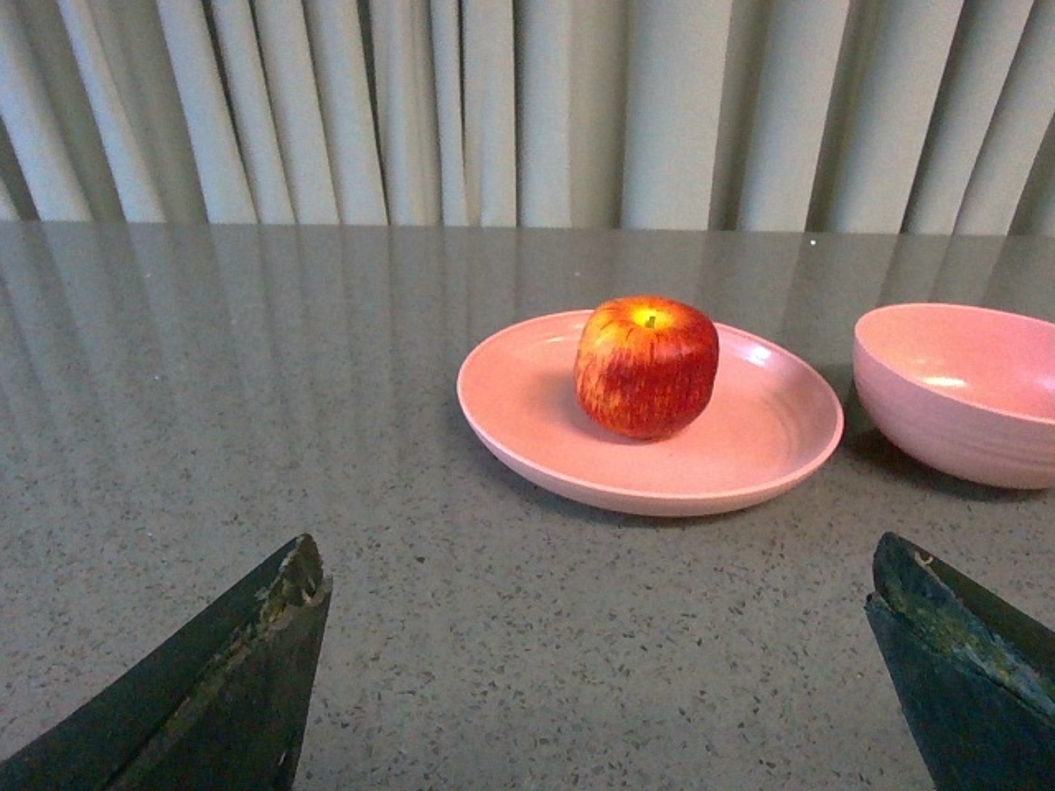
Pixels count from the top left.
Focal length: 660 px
* **required jaw opening for the apple seen at (x=647, y=366):** 6.6 cm
* **lens-to-plate seen at (x=767, y=437) distance:** 33.7 cm
* **the apple seen at (x=647, y=366) to the plate seen at (x=767, y=437) dist:** 8.6 cm
